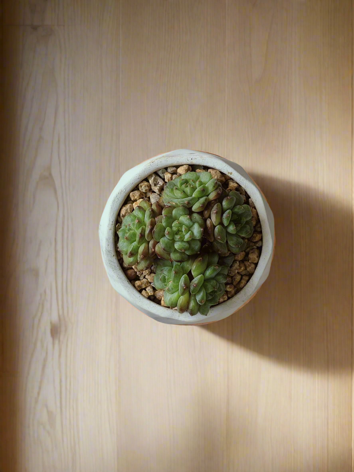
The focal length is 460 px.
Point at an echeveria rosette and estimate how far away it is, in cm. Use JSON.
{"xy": [139, 235], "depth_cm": 25.7}
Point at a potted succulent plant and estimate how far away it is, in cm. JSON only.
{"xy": [186, 237], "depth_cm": 24.8}
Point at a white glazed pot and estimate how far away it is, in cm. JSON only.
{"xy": [117, 204], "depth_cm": 28.2}
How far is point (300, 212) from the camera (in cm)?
34.9
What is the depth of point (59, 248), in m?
0.356
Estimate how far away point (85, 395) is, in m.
0.355
